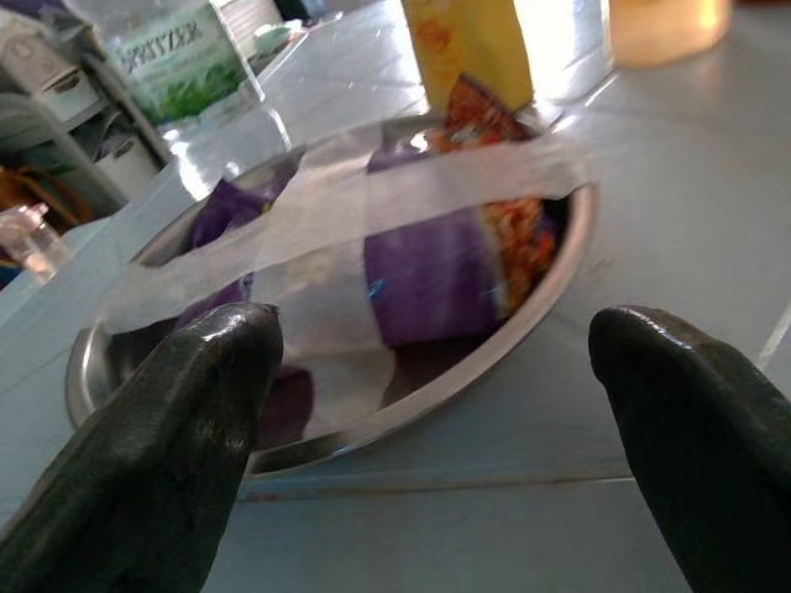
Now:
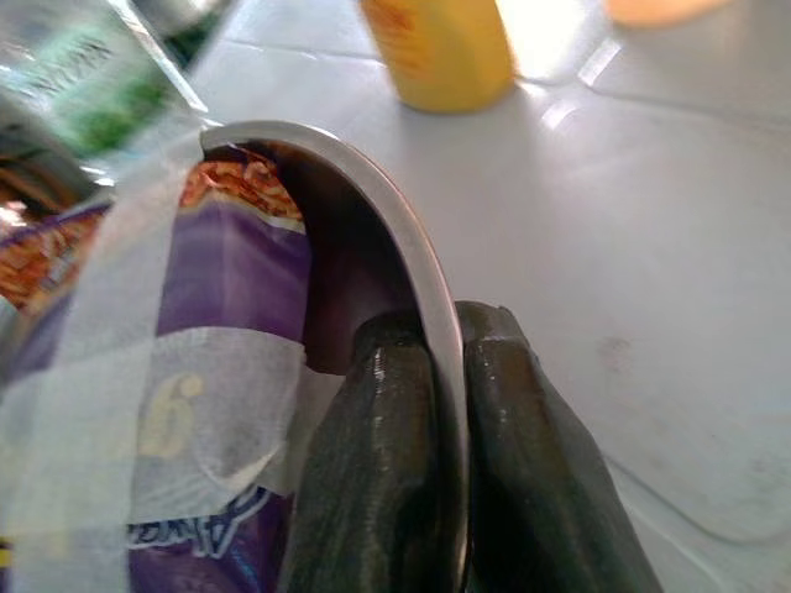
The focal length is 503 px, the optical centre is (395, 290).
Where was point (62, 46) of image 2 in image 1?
[163, 24]
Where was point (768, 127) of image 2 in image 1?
[733, 129]
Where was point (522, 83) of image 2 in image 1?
[536, 101]
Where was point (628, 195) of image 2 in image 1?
[620, 176]
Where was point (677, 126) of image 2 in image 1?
[663, 129]
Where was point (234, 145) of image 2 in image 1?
moved
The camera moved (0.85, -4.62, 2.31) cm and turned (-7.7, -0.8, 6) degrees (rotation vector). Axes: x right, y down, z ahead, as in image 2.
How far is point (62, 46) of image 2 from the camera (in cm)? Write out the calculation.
In image 1: (163, 24)
Lens distortion: small
With the camera's turn undone = (163, 24) rotated by (7.7, 0.8, -6) degrees = (121, -39)
Disparity in y = -39 − 46 = -85 px
Pixels from centre = -39 − 290 = -329 px
Depth = (focal length × move down − pixels from centre × move ahead) / disparity = (503 × (-4.62) − (-329) × 2.31) / (-85) = (-2323.86 − (-759.99)) / (-85) = -1563.87 / (-85) = 18.4 cm
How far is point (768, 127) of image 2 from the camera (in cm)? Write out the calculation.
In image 1: (733, 129)
Lens distortion: small
With the camera's turn undone = (733, 129) rotated by (7.7, 0.8, -6) degrees = (740, 10)
Disparity in y = 10 − 127 = -117 px
Pixels from centre = 10 − 290 = -280 px
Depth = (focal length × move down − pixels from centre × move ahead) / disparity = (503 × (-4.62) − (-280) × 2.31) / (-117) = (-2323.86 − (-646.8)) / (-117) = -1677.06 / (-117) = 14.3 cm
